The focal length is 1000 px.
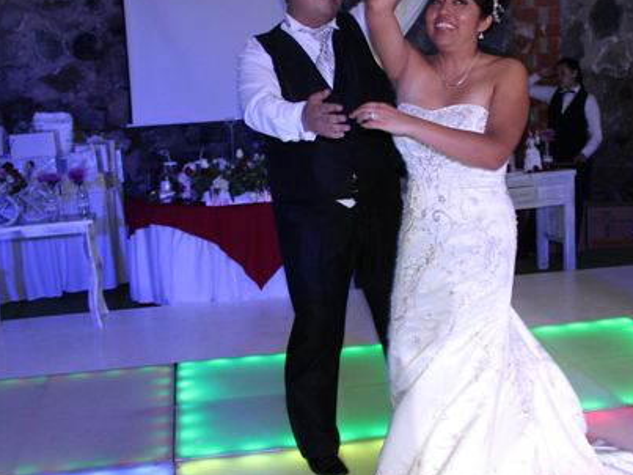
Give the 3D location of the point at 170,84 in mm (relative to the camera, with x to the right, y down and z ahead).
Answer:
(-1169, -1229, 8114)

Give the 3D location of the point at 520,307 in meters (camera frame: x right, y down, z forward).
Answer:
(1.17, 0.40, 5.71)

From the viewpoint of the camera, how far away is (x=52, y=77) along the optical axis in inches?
317

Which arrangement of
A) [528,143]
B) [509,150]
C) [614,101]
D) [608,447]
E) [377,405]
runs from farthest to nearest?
[614,101] > [528,143] > [377,405] > [608,447] > [509,150]

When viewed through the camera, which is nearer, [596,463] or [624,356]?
[596,463]

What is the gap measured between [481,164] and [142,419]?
208 centimetres

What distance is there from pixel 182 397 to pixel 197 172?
2.40 metres

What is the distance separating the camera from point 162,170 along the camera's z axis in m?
6.91

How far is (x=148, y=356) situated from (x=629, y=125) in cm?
527

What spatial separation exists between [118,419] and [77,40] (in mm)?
4622

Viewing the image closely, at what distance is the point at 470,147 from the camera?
270 centimetres

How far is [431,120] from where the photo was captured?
2.80 metres

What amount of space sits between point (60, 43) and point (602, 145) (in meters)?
4.63

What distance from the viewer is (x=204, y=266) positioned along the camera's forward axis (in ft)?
20.9

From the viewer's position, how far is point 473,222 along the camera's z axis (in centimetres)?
284

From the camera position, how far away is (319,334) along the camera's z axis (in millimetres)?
3272

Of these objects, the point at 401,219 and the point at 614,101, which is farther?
the point at 614,101

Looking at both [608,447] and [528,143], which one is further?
[528,143]

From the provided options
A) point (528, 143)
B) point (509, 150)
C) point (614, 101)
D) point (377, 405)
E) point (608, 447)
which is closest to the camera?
point (509, 150)

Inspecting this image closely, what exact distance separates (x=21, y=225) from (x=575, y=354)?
3.19 m

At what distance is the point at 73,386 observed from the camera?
15.5 ft

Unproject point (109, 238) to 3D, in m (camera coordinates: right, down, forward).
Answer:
(-1.43, 0.01, 7.00)

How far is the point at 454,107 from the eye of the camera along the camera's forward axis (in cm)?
279
